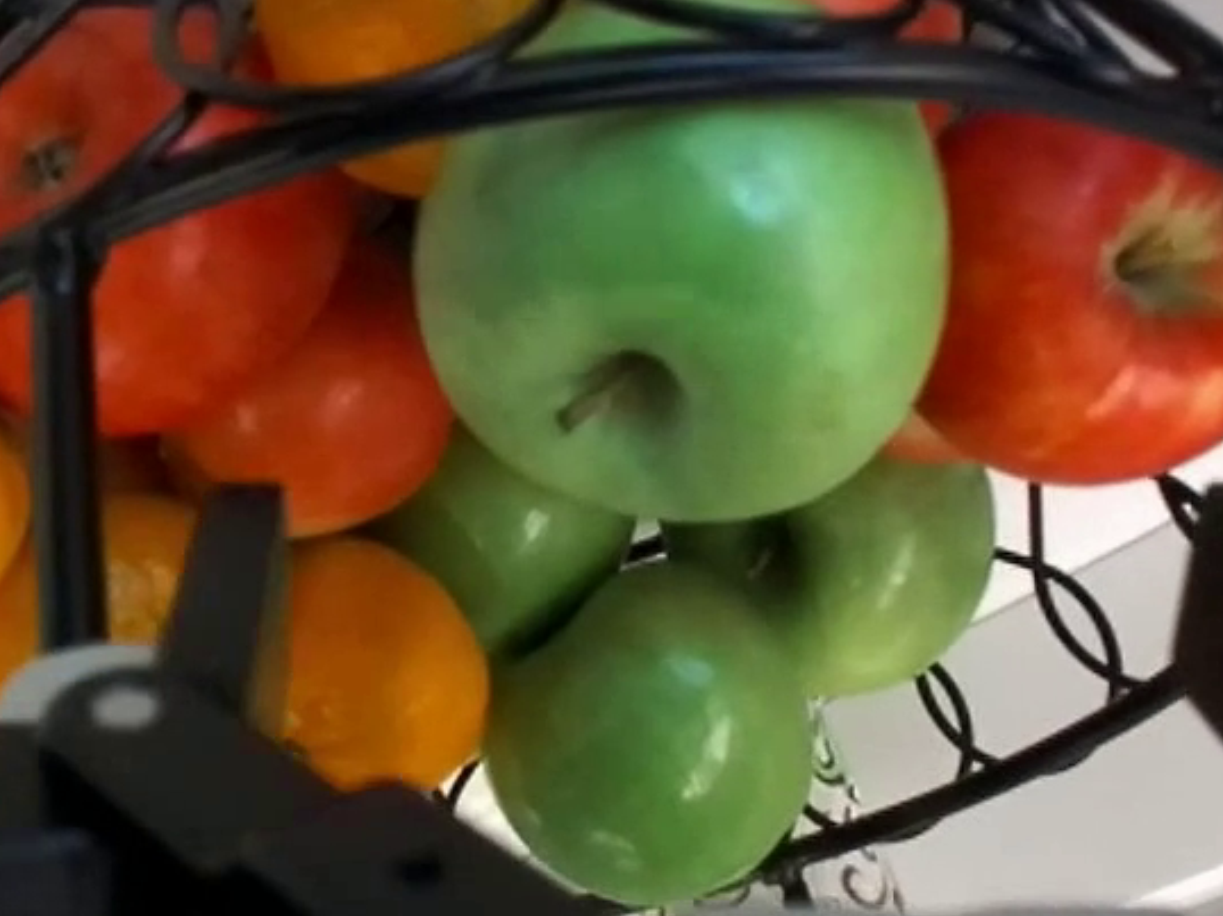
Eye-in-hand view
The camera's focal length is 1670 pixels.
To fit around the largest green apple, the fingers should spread 6.6 centimetres.
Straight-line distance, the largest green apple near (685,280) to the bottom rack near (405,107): 4.0 centimetres.
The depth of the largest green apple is 19.9 centimetres.
